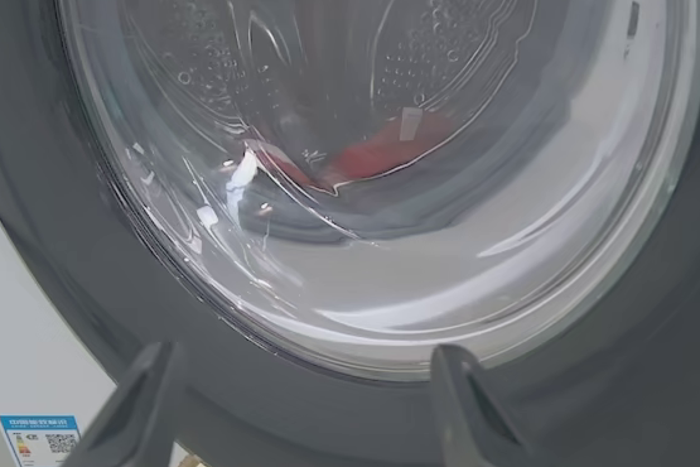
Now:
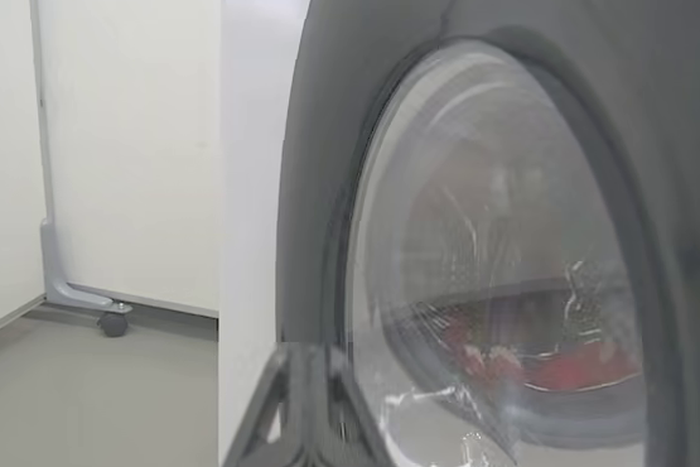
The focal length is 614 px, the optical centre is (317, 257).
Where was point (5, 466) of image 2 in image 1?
out of view
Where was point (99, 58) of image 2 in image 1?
out of view
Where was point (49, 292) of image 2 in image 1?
out of view
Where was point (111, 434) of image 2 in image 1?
out of view
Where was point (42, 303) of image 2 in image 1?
out of view
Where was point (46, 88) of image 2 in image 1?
out of view
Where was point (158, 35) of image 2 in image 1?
out of view
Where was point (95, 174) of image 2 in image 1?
out of view
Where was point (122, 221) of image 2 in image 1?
out of view
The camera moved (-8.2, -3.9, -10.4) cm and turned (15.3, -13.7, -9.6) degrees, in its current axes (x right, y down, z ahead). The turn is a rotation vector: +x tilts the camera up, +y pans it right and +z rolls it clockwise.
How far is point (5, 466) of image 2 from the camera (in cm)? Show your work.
In image 1: out of view, so can't triangulate
Depth ≈ 84.6 cm
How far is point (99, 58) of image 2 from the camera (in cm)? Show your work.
In image 1: out of view, so can't triangulate
Depth ≈ 105.5 cm
